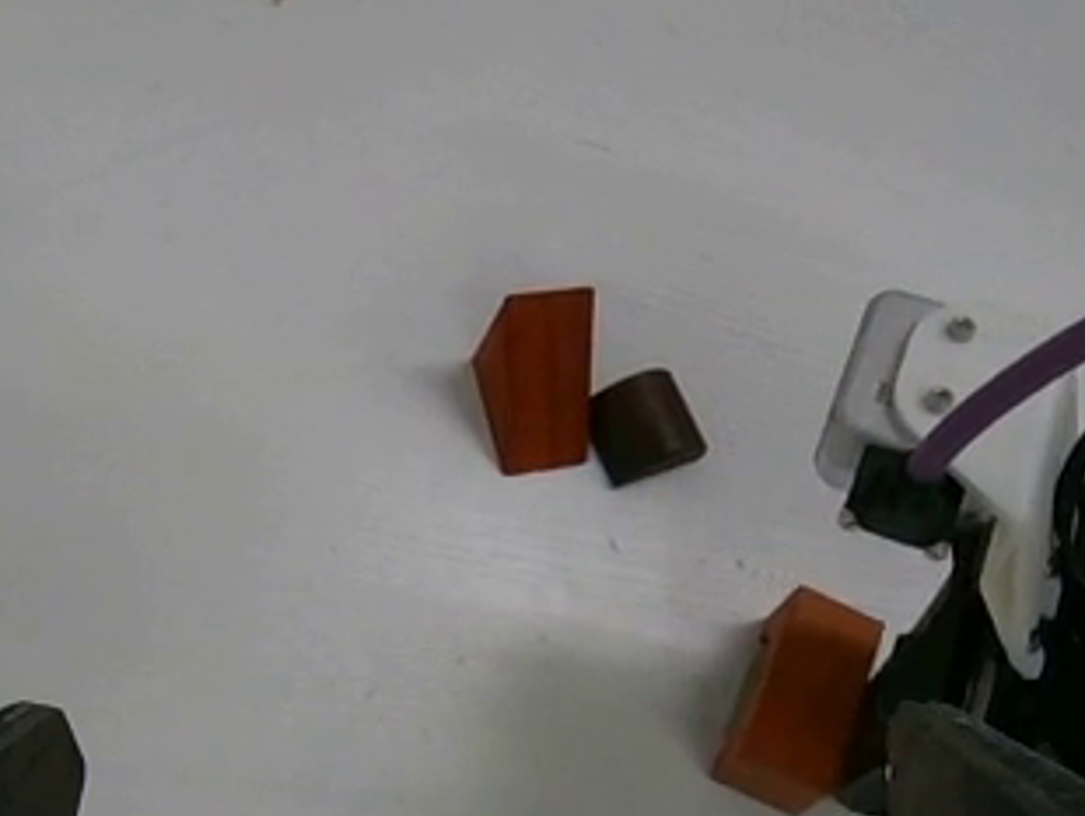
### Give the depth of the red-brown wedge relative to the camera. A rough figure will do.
413 millimeters.

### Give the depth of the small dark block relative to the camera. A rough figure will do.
427 millimeters.

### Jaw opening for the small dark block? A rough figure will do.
32 millimeters.

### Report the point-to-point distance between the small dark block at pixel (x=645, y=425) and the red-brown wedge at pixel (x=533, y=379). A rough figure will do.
39 millimeters.

